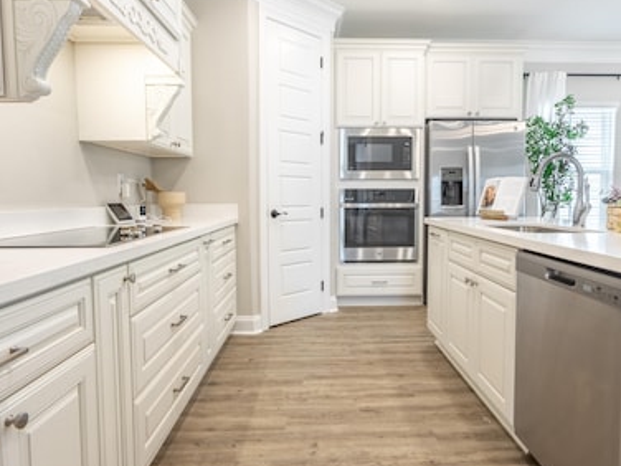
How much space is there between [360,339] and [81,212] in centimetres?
205

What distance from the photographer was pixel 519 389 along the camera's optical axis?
5.64ft

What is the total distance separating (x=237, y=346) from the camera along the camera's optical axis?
3.23 meters

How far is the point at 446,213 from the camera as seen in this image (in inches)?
168

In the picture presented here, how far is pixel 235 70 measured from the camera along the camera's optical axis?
3444 millimetres

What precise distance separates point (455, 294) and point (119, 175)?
7.14ft

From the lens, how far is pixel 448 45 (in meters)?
4.35

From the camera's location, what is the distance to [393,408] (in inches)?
87.7

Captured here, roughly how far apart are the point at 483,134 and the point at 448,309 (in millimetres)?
2236

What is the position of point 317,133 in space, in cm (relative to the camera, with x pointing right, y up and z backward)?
(8, 88, -393)

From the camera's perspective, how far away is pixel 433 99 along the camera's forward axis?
4.37m

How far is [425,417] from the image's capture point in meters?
2.14

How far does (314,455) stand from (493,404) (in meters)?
0.85

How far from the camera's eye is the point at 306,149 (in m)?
3.83

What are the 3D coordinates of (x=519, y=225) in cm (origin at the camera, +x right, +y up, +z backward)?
(120, 4, -249)

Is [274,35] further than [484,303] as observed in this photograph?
Yes

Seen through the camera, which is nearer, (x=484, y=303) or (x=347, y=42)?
(x=484, y=303)

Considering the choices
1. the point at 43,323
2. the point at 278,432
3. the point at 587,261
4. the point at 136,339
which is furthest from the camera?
the point at 278,432

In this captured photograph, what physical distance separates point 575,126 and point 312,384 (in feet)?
13.3

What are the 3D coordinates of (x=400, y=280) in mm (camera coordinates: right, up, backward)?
(886, -458, -4300)

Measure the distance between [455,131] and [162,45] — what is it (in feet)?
9.75

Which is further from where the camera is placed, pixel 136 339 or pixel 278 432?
pixel 278 432

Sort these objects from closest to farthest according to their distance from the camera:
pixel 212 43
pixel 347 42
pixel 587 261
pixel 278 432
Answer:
pixel 587 261 < pixel 278 432 < pixel 212 43 < pixel 347 42
